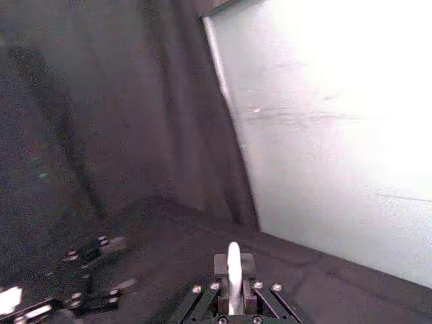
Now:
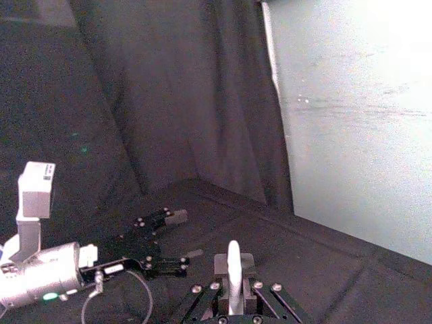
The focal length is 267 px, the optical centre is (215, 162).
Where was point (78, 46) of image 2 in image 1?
[11, 72]
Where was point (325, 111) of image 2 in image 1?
[274, 119]
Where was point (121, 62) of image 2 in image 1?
[62, 85]
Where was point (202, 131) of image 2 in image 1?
[156, 147]
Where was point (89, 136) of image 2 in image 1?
[33, 164]
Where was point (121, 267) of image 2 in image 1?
[47, 308]
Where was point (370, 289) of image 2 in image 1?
[308, 298]
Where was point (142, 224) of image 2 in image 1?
[73, 258]
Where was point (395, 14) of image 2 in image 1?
[322, 25]
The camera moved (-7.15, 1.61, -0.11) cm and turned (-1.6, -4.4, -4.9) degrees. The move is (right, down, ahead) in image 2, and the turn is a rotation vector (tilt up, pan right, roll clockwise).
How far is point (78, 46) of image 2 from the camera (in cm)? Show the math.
Same point in image 1: (11, 72)
Lens distortion: small
With the camera's turn undone = (11, 72) rotated by (1.6, 4.4, 4.9) degrees = (48, 53)
Shift in x = 48 - 78 = -30 px
Pixels from centre = 48 - 215 = -167 px
Depth = (focal length * move right - pixels from centre * move ahead) / shift = (267 * (-7.15) - (-167) * (-0.11)) / (-30) = (-1909.05 - 18.37) / (-30) = -1927.42 / (-30) = 64.2 cm
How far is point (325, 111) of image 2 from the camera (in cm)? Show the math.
Same point in image 1: (274, 119)
Lens distortion: small
With the camera's turn undone = (274, 119) rotated by (1.6, 4.4, 4.9) degrees = (300, 117)
Shift in x = 300 - 325 = -25 px
Pixels from centre = 300 - 215 = 85 px
Depth = (focal length * move right - pixels from centre * move ahead) / shift = (267 * (-7.15) - 85 * (-0.11)) / (-25) = (-1909.05 - (-9.35)) / (-25) = -1899.7 / (-25) = 76.0 cm
